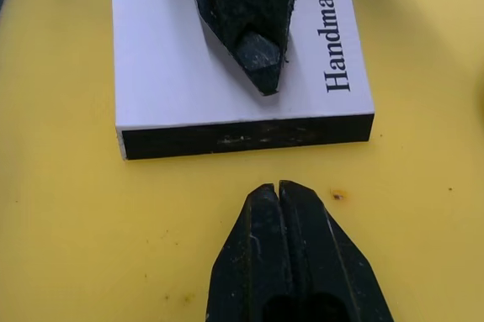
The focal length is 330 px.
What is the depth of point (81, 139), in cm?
10.8
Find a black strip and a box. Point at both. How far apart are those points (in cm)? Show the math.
Black strip: at (222, 138), depth ≈ 10.7 cm
Box: at (187, 101), depth ≈ 10.3 cm
Gap across the image ≈ 1.6 cm
Depth gap = 10.7 - 10.3 = 0.4 cm
Total distance = √(gap across the image² + depth gap²) = √(1.6² + 0.4²) = 1.6 cm
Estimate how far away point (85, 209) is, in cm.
9.7
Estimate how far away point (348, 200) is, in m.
0.107
